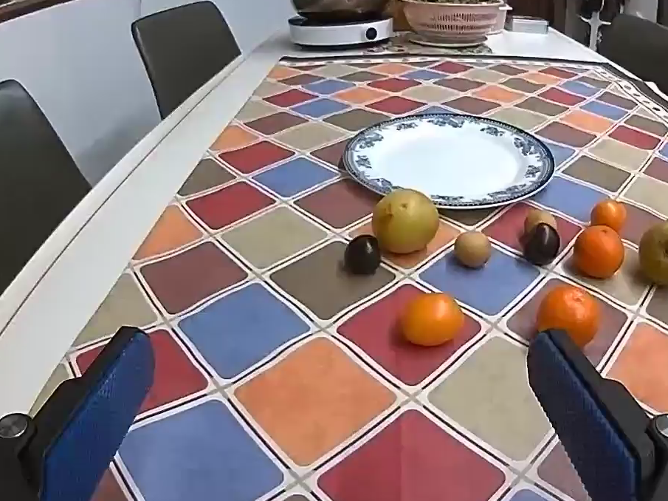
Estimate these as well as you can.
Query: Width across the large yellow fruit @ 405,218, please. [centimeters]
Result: approximately 4.8 cm
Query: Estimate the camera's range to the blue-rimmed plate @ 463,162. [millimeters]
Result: approximately 455 mm
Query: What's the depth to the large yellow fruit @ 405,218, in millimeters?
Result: approximately 311 mm
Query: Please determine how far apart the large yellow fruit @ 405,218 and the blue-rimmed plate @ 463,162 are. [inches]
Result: approximately 6.8 in
